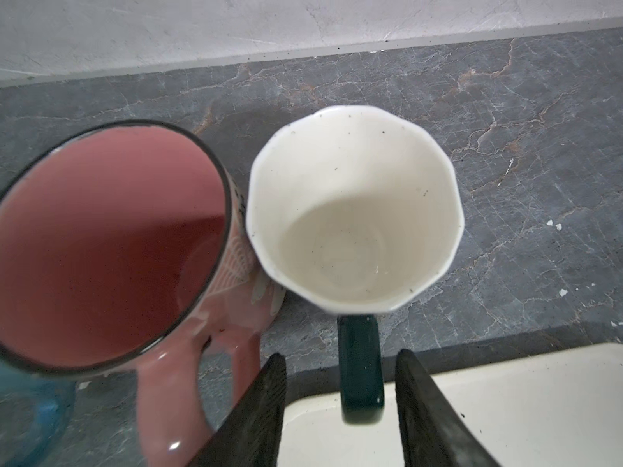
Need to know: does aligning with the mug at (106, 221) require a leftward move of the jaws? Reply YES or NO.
YES

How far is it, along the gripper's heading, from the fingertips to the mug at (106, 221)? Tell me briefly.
2.0 inches from the fingertips.

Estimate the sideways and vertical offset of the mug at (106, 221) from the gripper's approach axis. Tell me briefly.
Move 4.3 inches left and 1.3 inches up.

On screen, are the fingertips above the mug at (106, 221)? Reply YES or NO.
NO.

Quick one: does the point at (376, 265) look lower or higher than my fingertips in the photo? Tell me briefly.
The point at (376, 265) is higher in the photo.

